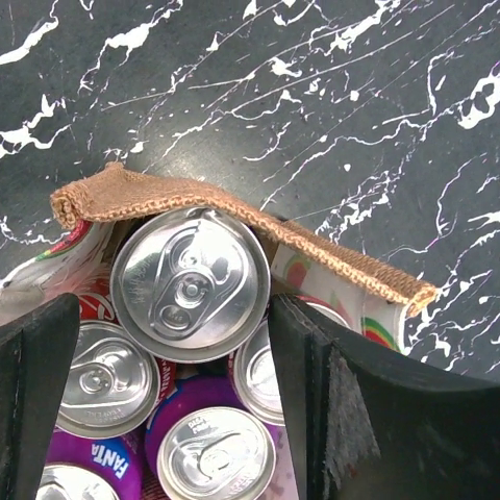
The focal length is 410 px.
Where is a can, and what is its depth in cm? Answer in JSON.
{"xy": [190, 278], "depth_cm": 13.9}
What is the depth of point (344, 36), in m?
0.274
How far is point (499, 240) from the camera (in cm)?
31.1
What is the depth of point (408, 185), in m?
0.295
